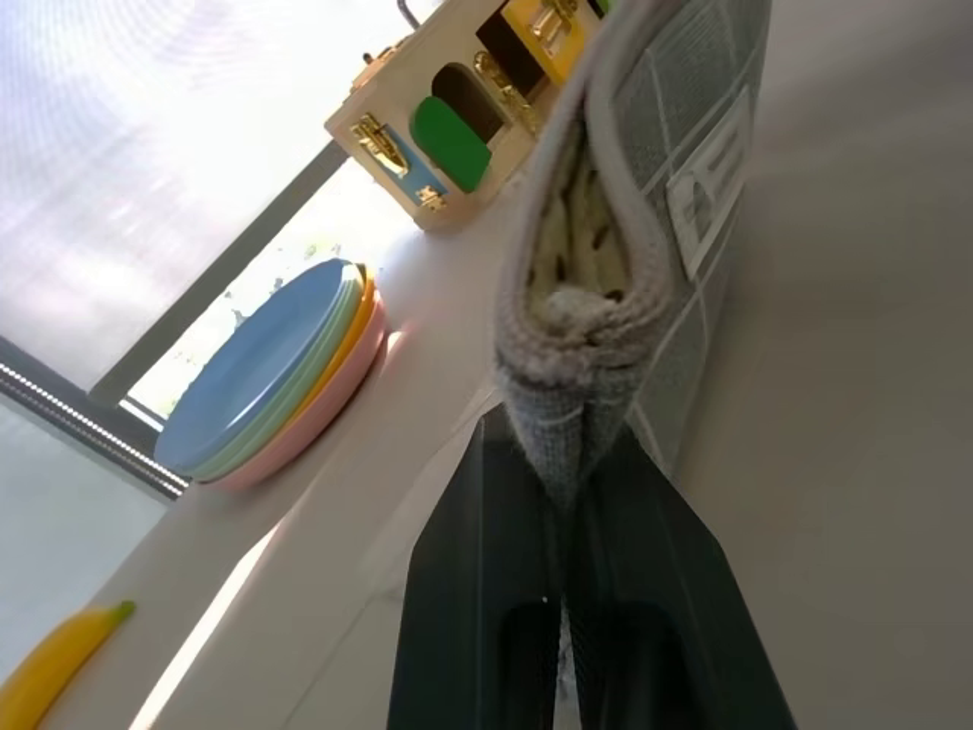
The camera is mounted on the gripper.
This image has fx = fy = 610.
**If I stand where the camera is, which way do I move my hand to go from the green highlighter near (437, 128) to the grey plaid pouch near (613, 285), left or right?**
Right

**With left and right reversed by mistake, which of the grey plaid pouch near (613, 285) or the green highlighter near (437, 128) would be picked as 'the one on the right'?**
The green highlighter

